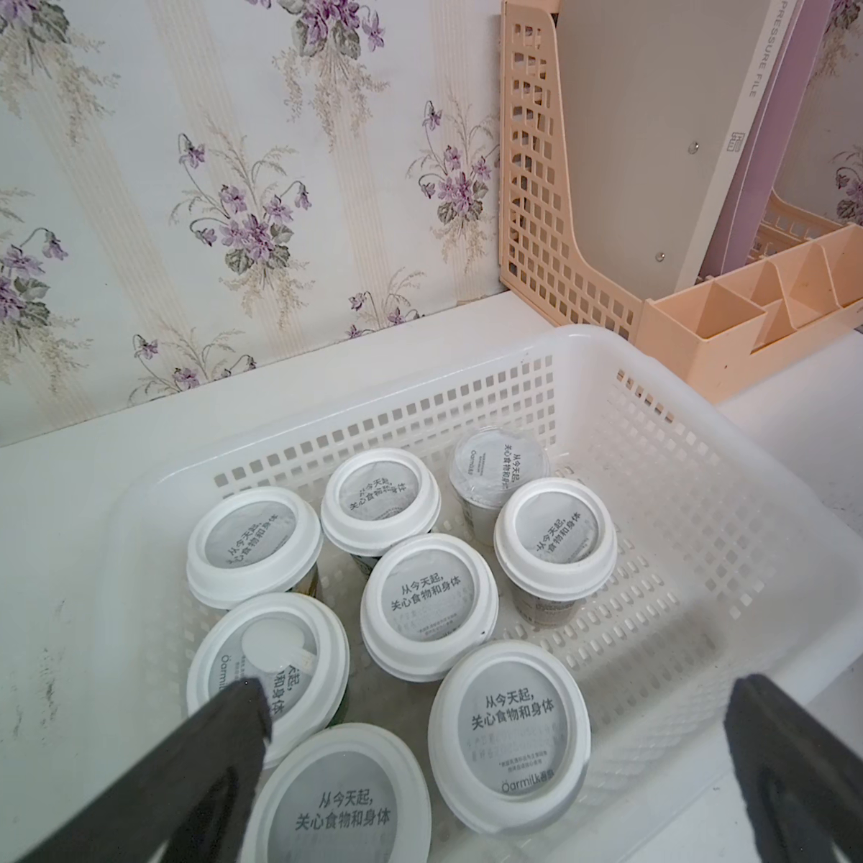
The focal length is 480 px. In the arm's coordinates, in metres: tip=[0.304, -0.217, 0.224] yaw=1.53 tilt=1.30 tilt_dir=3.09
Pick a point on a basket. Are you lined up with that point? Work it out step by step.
Basket: at (702, 485)
Spot straight below the gripper: (495, 840)
Gap right in the image: about 0.139 m
Gap up in the image: about 0.181 m
Image right, in the arm's axes = (cos(yaw), sin(yaw)) = (cos(1.53), sin(1.53)) = (0.041, 0.999)
Image up, in the arm's axes = (-sin(yaw), cos(yaw)) = (-0.999, 0.041)
Move = gap right * image right + gap up * image up = 0.139 * (0.041, 0.999) + 0.181 * (-0.999, 0.041) = (-0.175, 0.146) m
New position = tip + move = (0.304, -0.217) + (-0.175, 0.146) = (0.129, -0.071) m
Distance to move = sqrt((-0.175)^2 + 0.146^2) = 0.228 m
Lined up (within 0.02 m)? 0.228 >= 0.02, so no
